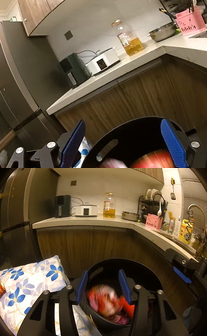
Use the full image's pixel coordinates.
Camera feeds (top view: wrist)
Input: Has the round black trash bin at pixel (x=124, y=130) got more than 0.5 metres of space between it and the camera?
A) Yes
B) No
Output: B
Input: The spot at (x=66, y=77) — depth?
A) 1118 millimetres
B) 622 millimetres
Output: A
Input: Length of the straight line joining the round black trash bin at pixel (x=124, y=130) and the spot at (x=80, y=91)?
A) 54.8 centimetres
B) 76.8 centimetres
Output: A
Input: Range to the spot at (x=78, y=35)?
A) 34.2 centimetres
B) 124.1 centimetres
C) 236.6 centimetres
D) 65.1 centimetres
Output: B
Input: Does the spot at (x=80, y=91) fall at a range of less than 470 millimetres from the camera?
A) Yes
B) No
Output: B
